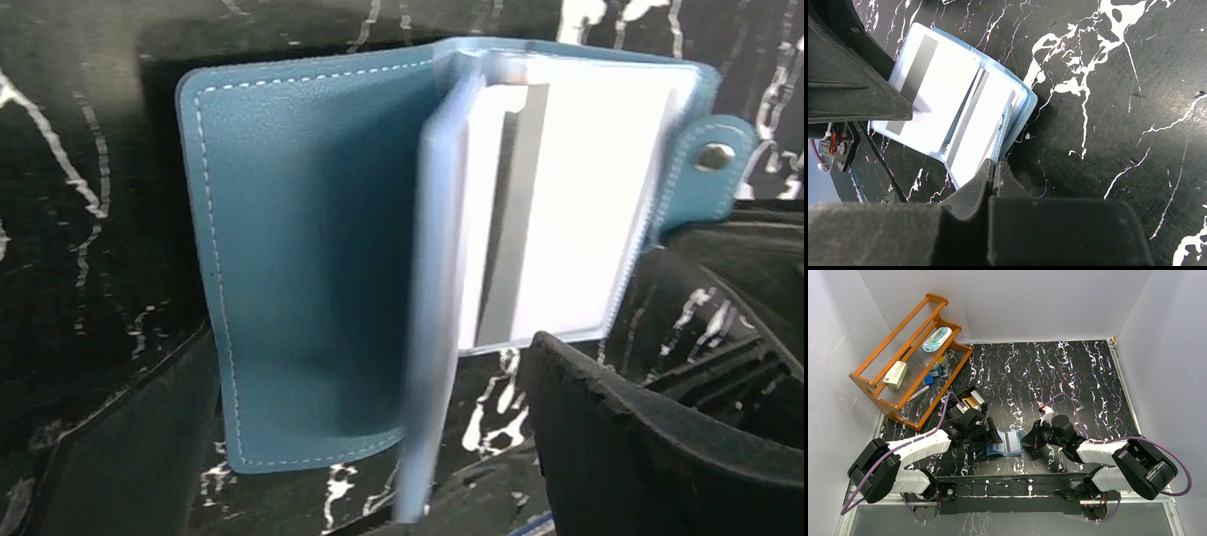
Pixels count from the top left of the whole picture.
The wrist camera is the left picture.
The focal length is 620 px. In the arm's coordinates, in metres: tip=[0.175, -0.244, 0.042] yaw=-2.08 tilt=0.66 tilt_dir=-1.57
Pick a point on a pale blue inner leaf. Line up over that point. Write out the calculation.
Pale blue inner leaf: at (434, 300)
Where the gripper would land: (369, 336)
Error right in the picture ≈ 0.006 m
Error up in the picture ≈ 0.017 m
Picture right, in the arm's axes = (cos(yaw), sin(yaw)) = (cos(-2.08), sin(-2.08)) = (-0.487, -0.873)
Picture up, in the arm's axes = (-sin(yaw), cos(yaw)) = (0.873, -0.487)
Move = error right × picture right + error up × picture up = 0.006 × (-0.487, -0.873) + 0.017 × (0.873, -0.487) = (0.012, -0.014) m
Target = tip + move = (0.175, -0.244) + (0.012, -0.014) = (0.187, -0.258) m
Distance to move = √(0.012² + (-0.014)²) = 0.018 m
Lined up to begin with (within 0.02 m)? 0.018 < 0.02, so yes
